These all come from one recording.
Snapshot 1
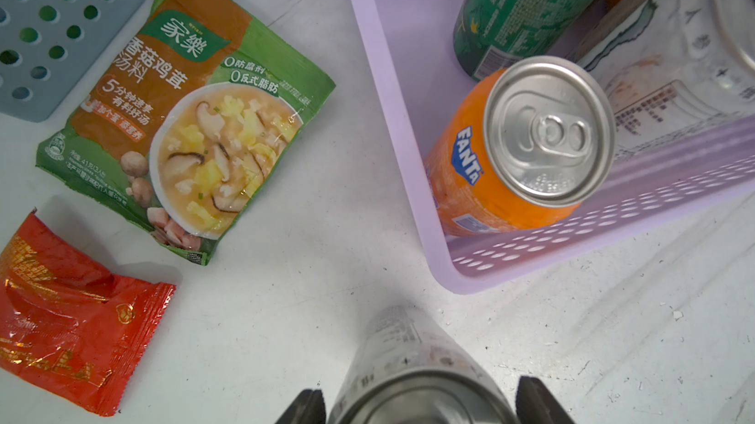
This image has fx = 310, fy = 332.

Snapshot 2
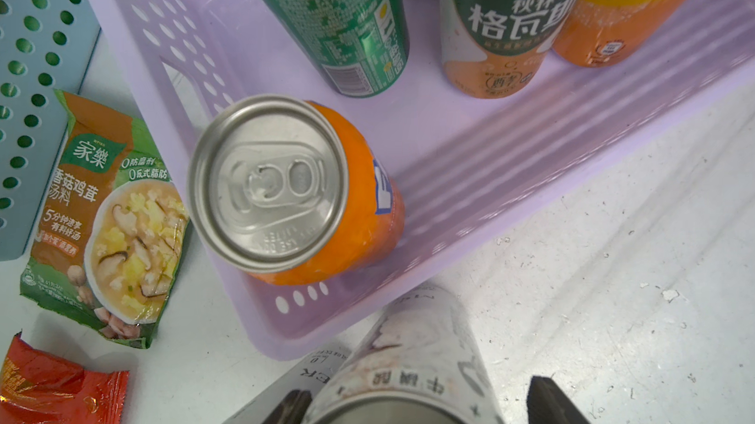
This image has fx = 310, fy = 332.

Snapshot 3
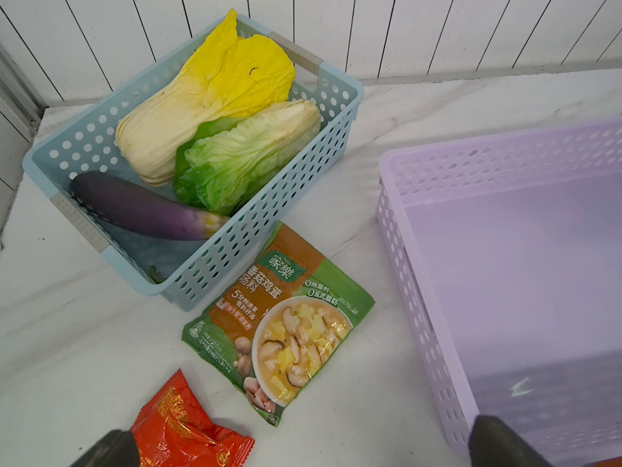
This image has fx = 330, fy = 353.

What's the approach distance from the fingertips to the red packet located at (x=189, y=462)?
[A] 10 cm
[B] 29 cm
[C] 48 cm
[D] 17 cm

[A] 10 cm

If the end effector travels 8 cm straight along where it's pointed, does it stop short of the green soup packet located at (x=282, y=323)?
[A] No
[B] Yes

[B] Yes

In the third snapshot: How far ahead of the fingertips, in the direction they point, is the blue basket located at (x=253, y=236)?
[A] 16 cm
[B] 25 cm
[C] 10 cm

[B] 25 cm

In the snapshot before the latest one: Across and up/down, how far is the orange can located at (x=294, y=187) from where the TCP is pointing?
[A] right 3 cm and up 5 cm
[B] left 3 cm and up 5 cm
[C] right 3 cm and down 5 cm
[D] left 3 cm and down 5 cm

[B] left 3 cm and up 5 cm

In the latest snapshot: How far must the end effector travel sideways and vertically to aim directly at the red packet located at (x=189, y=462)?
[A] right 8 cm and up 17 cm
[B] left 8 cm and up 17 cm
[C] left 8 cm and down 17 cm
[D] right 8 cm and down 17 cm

[C] left 8 cm and down 17 cm

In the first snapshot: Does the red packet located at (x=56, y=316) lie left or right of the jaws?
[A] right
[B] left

[B] left

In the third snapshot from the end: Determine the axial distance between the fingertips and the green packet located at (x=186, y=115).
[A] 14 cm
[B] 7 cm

[A] 14 cm

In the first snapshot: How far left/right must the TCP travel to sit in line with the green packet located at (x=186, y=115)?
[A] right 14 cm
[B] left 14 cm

[B] left 14 cm

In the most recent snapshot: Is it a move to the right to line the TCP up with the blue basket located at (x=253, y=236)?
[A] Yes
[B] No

[B] No

